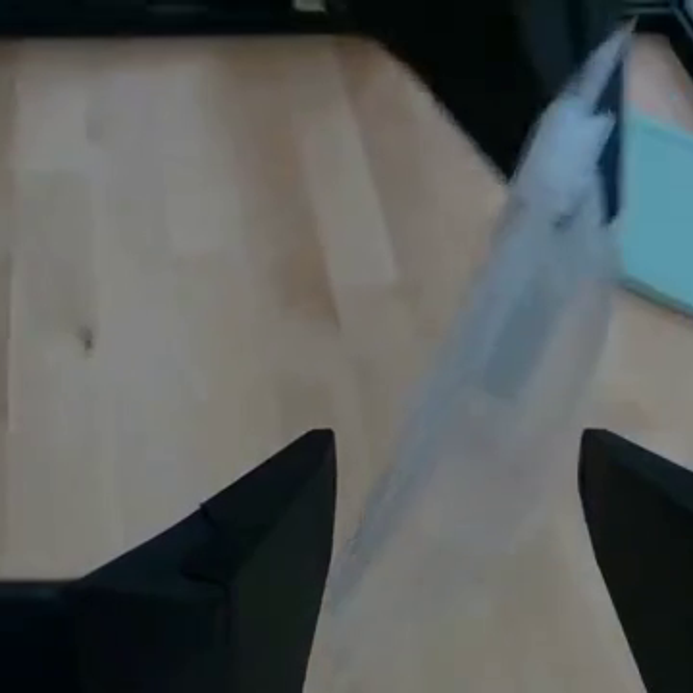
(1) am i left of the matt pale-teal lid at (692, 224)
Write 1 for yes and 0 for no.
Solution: 1
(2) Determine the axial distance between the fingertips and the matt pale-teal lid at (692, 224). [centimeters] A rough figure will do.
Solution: 36 centimeters.
